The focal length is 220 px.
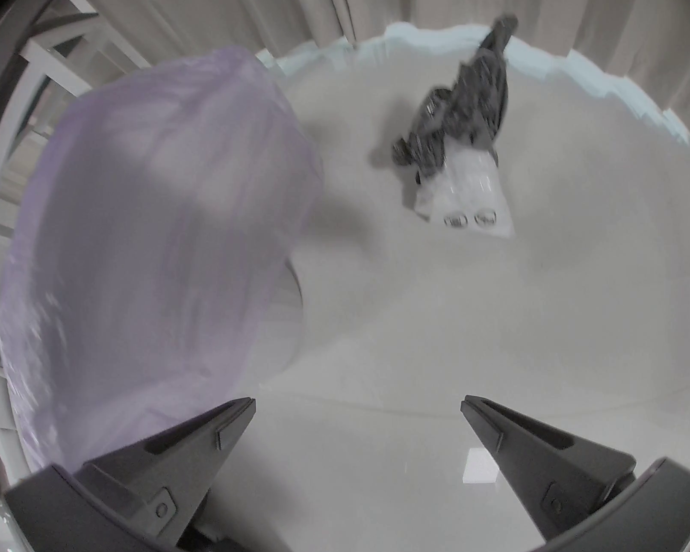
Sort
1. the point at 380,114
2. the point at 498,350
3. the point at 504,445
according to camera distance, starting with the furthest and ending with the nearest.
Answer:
1. the point at 380,114
2. the point at 498,350
3. the point at 504,445

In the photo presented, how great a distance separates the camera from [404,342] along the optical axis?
221 millimetres

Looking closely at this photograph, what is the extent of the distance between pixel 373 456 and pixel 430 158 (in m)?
0.309

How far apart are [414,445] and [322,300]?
19.3 centimetres

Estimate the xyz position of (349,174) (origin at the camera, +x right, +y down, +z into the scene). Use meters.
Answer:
(0.006, -0.137, 0.286)

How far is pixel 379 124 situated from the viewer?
29.7 centimetres

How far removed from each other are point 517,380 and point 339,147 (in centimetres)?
37.4

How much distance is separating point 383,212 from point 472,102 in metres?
0.161

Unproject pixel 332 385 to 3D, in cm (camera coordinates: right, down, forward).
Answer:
(-1.4, 12.2, 23.0)

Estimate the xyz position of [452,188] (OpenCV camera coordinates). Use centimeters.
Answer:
(9.9, -8.3, 18.6)

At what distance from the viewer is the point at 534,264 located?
0.200m

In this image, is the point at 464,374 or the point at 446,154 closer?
the point at 446,154

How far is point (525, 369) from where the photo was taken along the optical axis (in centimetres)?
17.9

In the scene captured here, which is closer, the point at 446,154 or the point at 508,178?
the point at 446,154

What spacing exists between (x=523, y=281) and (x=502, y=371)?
0.101 meters

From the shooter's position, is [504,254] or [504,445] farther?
[504,254]

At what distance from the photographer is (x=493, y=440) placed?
59 millimetres

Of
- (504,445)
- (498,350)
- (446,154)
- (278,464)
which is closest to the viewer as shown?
(504,445)

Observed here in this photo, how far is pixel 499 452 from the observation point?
0.056 metres

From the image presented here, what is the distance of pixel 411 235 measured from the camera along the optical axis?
0.245m

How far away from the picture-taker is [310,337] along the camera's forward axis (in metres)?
0.250

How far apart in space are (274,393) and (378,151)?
346 millimetres

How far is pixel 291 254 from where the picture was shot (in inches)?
11.07
